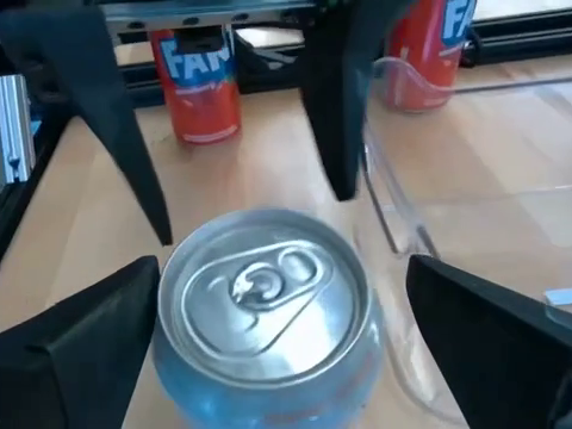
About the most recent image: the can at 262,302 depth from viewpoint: 9.6cm
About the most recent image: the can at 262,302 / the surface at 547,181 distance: 29.3cm
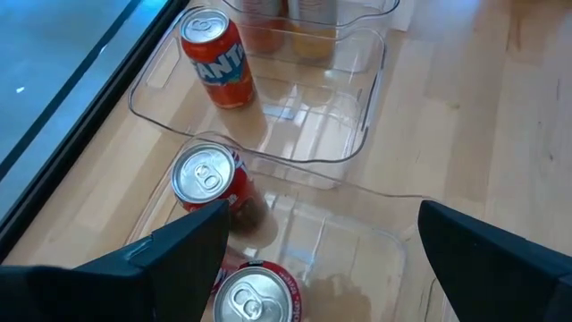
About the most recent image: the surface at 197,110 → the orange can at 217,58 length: 12.1cm
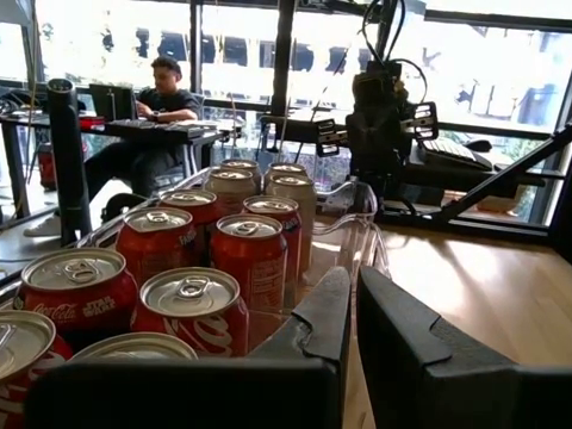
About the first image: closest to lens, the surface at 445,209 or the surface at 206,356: the surface at 206,356
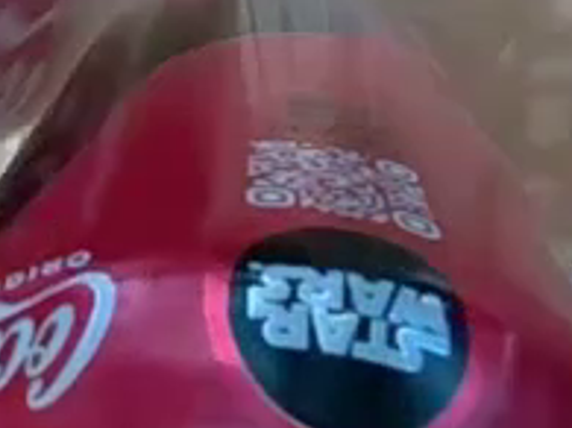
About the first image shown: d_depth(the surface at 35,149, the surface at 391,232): 8.7cm
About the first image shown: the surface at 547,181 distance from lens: 30.6cm
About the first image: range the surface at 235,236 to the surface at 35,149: 35.1cm
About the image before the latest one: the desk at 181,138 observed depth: 218.5cm
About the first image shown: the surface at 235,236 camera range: 10.8cm
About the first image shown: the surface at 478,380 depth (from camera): 8.4cm
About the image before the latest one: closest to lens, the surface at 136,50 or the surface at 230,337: the surface at 230,337
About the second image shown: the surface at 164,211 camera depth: 36.2cm
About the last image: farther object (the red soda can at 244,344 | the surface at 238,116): the surface at 238,116
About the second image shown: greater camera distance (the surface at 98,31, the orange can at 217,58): the surface at 98,31
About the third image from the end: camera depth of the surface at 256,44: 42.8cm
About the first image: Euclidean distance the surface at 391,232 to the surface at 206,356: 20.7cm
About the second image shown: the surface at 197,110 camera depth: 42.0cm
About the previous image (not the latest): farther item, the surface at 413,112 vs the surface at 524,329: the surface at 413,112
